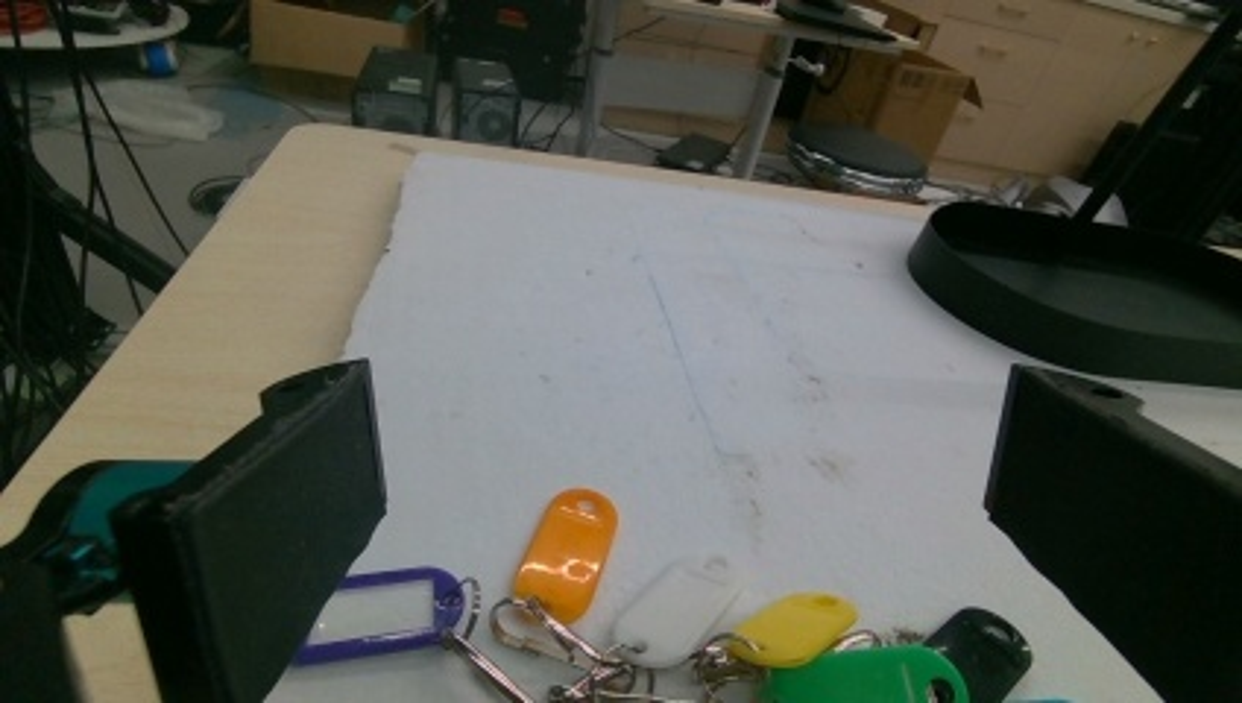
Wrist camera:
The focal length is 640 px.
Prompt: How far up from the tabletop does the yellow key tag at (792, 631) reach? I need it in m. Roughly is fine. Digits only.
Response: 0.02

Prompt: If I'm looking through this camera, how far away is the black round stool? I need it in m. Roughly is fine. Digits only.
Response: 1.30

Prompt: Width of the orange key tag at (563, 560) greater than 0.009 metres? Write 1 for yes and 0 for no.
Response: 1

